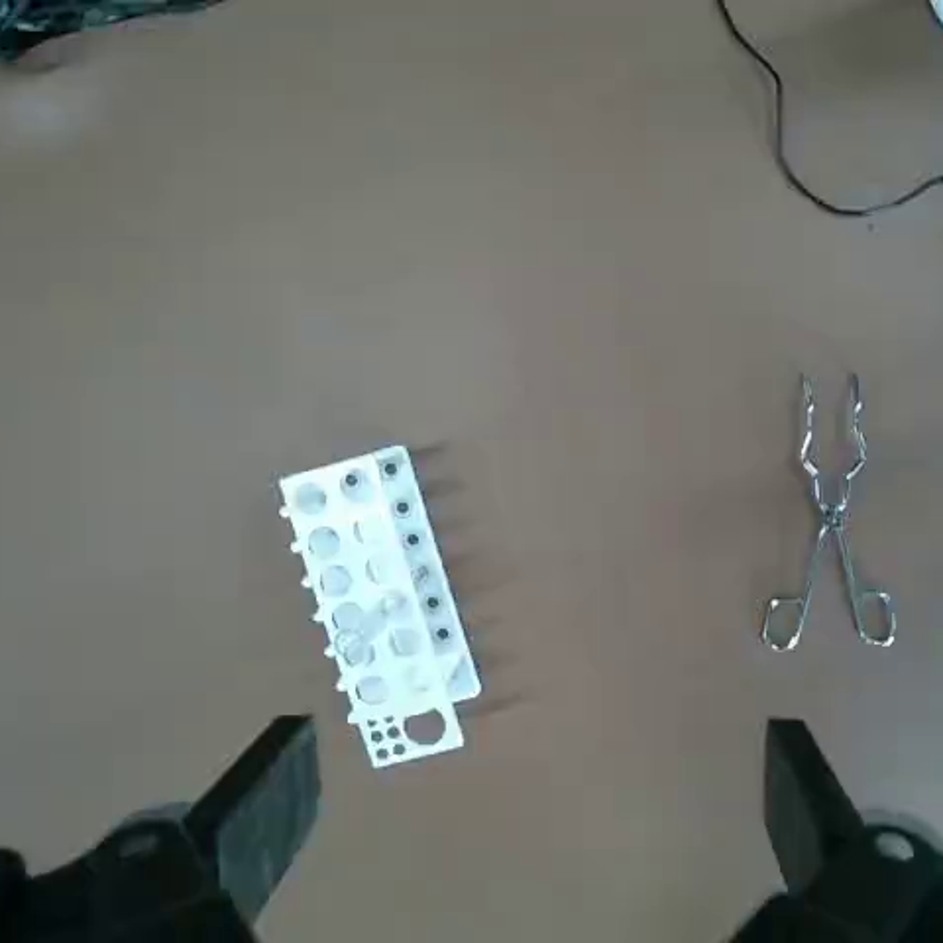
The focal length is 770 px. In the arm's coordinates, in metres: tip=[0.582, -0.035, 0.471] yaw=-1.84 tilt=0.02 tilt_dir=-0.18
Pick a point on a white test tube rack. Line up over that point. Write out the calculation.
White test tube rack: pixel (374, 610)
Where the gripper would land: (587, 483)
Gap right in the image ≈ -0.151 m
Gap up in the image ≈ -0.080 m
Image right, in the arm's axes = (cos(yaw), sin(yaw)) = (cos(-1.84), sin(-1.84)) = (-0.266, -0.964)
Image up, in the arm's axes = (-sin(yaw), cos(yaw)) = (0.964, -0.266)
Move = gap right × image right + gap up × image up = -0.151 × (-0.266, -0.964) + (-0.080) × (0.964, -0.266) = (-0.037, 0.167) m
Goal = tip + move = (0.582, -0.035) + (-0.037, 0.167) = (0.545, 0.132) m
Length of the move = √((-0.037)² + 0.167²) = 0.171 m
Lined up to begin with (within 0.02 m)? 0.171 ≥ 0.02, so no
